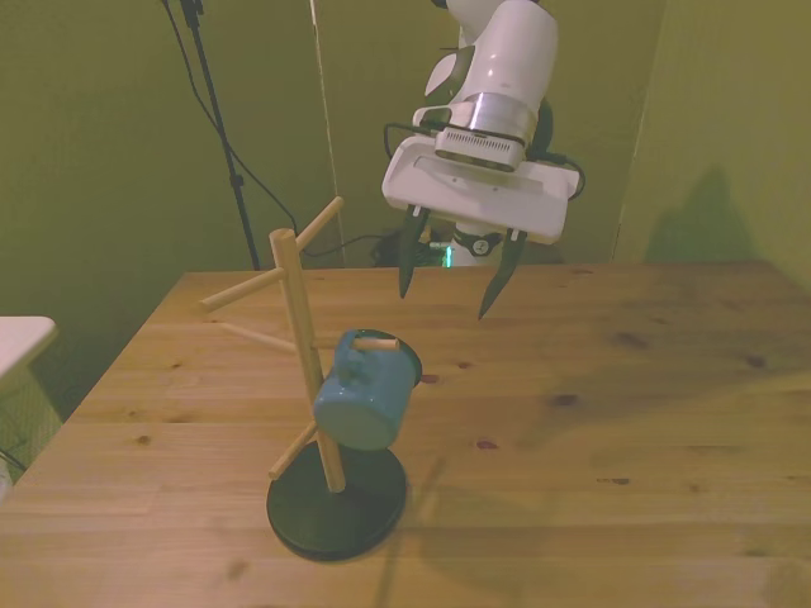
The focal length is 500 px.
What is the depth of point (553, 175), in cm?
50.9
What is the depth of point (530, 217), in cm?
50.6
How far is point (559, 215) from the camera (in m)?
0.50
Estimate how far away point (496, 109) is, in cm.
50.7
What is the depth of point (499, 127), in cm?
50.5
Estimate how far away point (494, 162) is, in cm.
52.4
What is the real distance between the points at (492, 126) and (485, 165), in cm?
4.1
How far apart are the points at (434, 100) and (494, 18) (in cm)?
10.8
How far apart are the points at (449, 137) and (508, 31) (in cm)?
12.6
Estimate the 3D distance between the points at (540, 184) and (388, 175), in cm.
16.2
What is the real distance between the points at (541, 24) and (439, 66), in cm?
13.2
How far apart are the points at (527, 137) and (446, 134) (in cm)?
8.6
